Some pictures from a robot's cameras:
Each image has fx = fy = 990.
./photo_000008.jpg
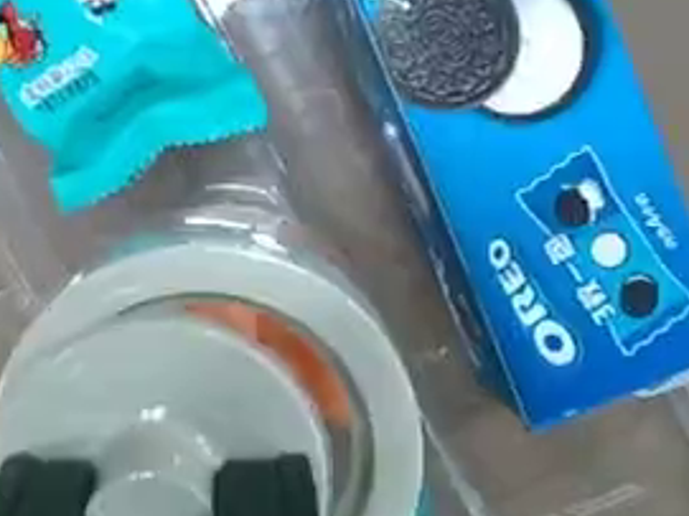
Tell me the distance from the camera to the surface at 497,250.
Roughly 0.27 m from the viewpoint.
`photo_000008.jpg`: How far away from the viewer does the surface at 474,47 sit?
Approximately 0.26 m.
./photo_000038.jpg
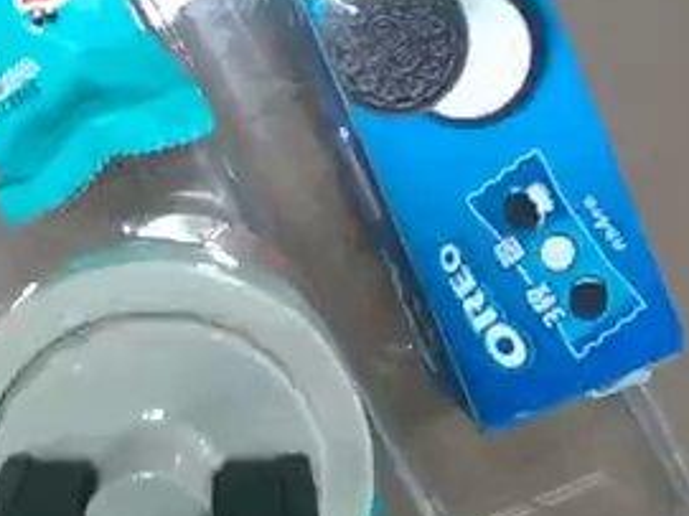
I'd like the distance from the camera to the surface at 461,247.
The surface at 461,247 sits about 0.27 m away.
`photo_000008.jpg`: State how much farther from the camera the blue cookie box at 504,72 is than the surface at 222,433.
Roughly 0.12 m farther from the camera.
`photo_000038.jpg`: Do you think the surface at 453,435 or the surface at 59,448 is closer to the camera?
That would be the surface at 59,448.
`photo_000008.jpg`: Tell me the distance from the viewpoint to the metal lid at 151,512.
I'd estimate 0.13 m.
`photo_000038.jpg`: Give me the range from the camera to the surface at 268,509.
The depth is 0.13 m.
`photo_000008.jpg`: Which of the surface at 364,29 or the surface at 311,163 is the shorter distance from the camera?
Should be the surface at 364,29.
